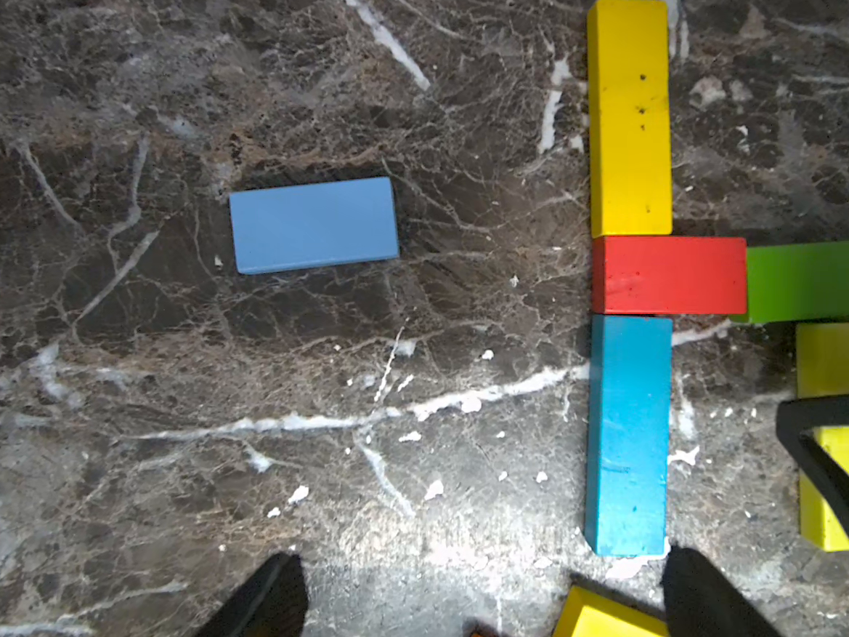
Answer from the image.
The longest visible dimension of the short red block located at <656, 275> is 6 centimeters.
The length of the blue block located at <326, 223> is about 6 centimeters.
